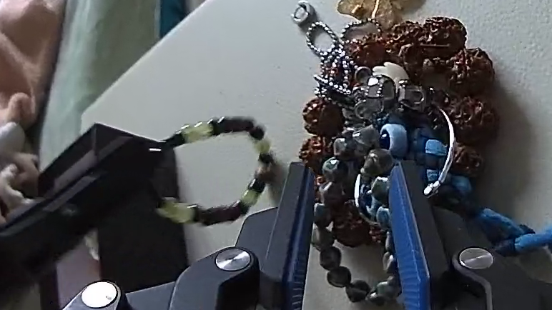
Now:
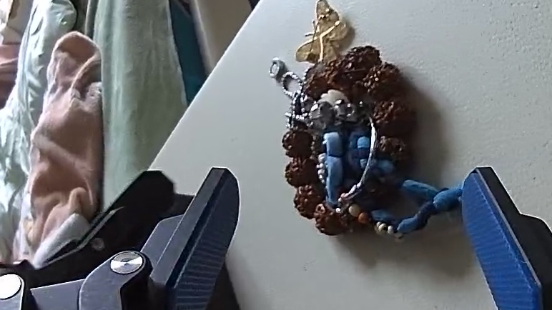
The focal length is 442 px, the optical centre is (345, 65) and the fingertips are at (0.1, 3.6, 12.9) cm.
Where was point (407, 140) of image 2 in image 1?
[483, 152]
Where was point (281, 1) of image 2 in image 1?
out of view
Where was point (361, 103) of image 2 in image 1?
[432, 90]
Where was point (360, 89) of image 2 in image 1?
[436, 72]
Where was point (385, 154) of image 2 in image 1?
[460, 168]
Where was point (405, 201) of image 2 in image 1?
[471, 230]
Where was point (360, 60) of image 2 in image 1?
[446, 36]
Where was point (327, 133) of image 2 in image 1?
[389, 124]
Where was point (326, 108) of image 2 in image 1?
[388, 87]
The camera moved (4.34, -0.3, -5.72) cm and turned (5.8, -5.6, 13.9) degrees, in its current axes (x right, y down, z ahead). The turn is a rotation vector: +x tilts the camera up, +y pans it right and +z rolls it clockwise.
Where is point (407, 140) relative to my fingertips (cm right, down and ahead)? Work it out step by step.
Match in image 1: (483, 152)
Lens distortion: small
With the camera's turn undone = (483, 152) rotated by (-5.8, 5.6, -13.9) degrees = (559, 160)
Shift in x = 559 − 407 = 152 px
Pixels from centre = 559 − 345 = 214 px
Depth = (focal length × move right − pixels from centre × move ahead) ÷ shift = (442 × 4.34 − 214 × (-5.72)) ÷ 152 = (1918.28 − (-1224.08)) ÷ 152 = 3142.36 ÷ 152 = 20.7 cm
Right of the camera = (x − centre x) × depth ÷ focal length = (407 − 345) × 20.7 ÷ 442 = 2.9 cm
Down from the camera = (y − centre y) × depth ÷ focal length = (140 − 65) × 20.7 ÷ 442 = 3.5 cm
From the fingertips = (right, down, depth) − fingertips = (2.9, 3.5, 20.7) − (0.1, 3.6, 12.9) = (2.8, -0.1, 7.8) cm
Is that point where the fingertips would close? no
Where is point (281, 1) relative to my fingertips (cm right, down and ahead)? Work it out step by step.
Match in image 1: out of view, so can't triangulate
Depth by eye ≈ 31.5 cm
Right of the camera = (x − centre x) × depth ÷ focal length = (281 − 345) × 31.5 ÷ 442 = -4.6 cm
Down from the camera = (y − centre y) × depth ÷ focal length = (1 − 65) × 31.5 ÷ 442 = -4.6 cm
From the fingertips = (right, down, depth) − fingertips = (-4.6, -4.6, 31.5) − (0.1, 3.6, 12.9) = (-4.7, -8.2, 18.6) cm
Is that point where the fingertips would close? no
